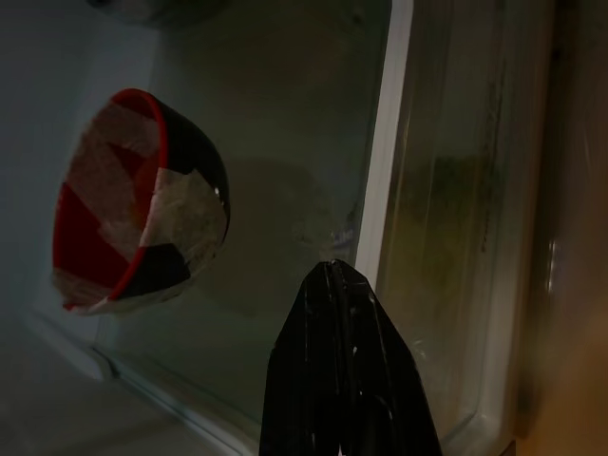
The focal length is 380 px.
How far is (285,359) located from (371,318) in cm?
1.9

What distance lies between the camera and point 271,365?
0.079 metres

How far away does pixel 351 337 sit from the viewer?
7.3 cm

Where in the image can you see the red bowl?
(133, 204)

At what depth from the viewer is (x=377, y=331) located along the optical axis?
7.4cm

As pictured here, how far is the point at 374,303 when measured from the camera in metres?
0.083

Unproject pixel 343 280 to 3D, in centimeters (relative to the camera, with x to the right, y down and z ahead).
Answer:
(0.9, 1.2, 9.0)

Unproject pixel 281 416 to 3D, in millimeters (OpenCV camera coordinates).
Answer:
(-4, 32, 64)

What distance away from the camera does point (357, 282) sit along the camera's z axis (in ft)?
0.293

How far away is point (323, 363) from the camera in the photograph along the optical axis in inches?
2.75

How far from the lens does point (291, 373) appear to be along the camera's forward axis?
6.8 centimetres

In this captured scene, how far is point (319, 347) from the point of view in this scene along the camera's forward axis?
0.237ft
